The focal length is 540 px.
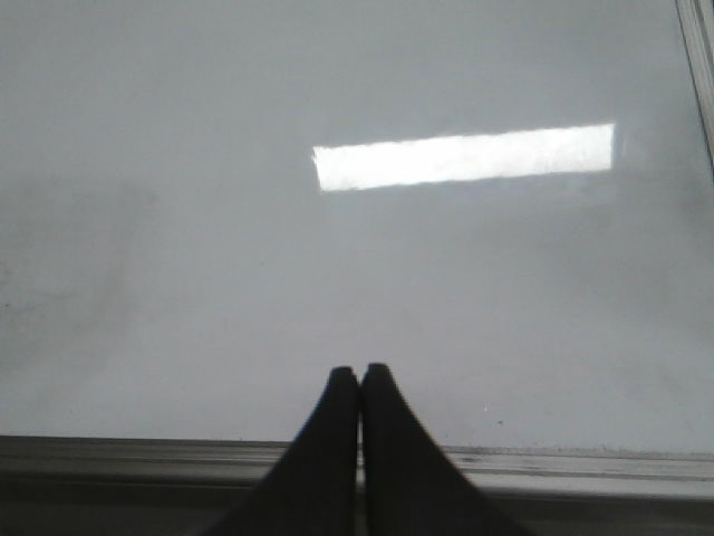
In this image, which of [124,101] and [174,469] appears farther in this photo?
[124,101]

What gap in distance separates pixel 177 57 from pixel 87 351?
0.189m

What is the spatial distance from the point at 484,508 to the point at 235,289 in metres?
0.245

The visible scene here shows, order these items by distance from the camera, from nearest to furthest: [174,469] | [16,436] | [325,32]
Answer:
1. [174,469]
2. [16,436]
3. [325,32]

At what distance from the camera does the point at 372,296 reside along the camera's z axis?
28.6 cm

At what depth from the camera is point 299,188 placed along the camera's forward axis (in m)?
0.312

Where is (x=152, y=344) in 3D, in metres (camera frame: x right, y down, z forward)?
(-0.112, 0.047, 0.294)

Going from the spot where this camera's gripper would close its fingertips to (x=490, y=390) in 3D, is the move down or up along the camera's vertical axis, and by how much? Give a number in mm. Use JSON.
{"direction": "down", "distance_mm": 33}

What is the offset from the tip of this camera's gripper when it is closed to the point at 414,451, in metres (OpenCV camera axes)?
(0.007, -0.003, -0.037)

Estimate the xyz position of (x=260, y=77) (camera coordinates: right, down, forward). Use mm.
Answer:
(-62, -110, 339)

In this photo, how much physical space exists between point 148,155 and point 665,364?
302 millimetres

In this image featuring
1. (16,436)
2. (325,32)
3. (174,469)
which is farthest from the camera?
(325,32)

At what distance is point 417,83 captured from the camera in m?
0.323

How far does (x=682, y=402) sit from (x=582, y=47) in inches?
7.78

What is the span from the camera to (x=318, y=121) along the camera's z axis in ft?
1.063

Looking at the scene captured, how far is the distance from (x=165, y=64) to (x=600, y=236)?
28.0 cm

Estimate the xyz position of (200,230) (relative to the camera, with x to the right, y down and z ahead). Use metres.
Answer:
(-0.092, -0.015, 0.312)

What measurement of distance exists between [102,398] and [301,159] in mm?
168

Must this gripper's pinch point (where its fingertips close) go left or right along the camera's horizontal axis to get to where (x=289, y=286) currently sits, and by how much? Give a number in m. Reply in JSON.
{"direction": "left", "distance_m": 0.039}

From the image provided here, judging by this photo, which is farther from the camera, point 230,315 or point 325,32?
point 325,32

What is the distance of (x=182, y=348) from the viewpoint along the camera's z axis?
290 mm

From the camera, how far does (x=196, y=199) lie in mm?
318

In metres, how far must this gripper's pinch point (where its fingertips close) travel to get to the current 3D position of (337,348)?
0.164

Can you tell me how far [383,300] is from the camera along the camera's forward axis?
0.285 meters

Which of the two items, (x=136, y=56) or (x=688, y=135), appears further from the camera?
(x=136, y=56)

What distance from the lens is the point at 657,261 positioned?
273 mm

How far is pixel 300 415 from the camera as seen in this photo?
27.1 cm
